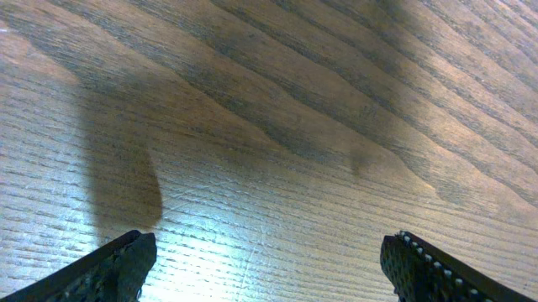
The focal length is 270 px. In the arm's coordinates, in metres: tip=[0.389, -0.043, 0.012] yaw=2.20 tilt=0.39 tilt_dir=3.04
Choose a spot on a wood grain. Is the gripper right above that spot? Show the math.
Wood grain: at (270, 130)
Spot straight below the gripper: (255, 222)
Offset right in the picture ≈ 0.005 m
Offset up in the picture ≈ 0.039 m
Picture right, in the arm's axes = (cos(yaw), sin(yaw)) = (cos(2.20), sin(2.20)) = (-0.589, 0.808)
Picture up, in the arm's axes = (-sin(yaw), cos(yaw)) = (-0.808, -0.589)
Move = offset right * picture right + offset up * picture up = 0.005 * (-0.589, 0.808) + 0.039 * (-0.808, -0.589) = (-0.034, -0.019) m
Target = tip + move = (0.389, -0.043) + (-0.034, -0.019) = (0.355, -0.062) m
Length of the move = sqrt((-0.034)^2 + (-0.019)^2) = 0.039 m
Lined up (within 0.02 m)? 0.039 >= 0.02, so no
